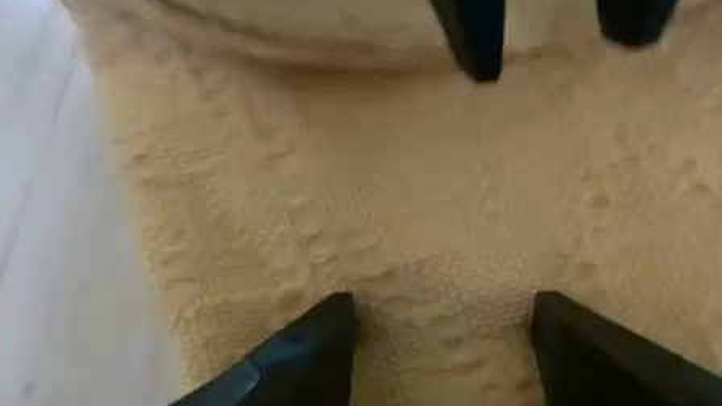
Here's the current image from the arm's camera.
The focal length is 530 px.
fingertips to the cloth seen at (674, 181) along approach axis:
0.018 m
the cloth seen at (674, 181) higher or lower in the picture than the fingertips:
higher
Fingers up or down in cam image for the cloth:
up
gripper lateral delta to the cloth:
right by 0.051 m
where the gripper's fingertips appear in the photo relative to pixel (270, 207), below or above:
below
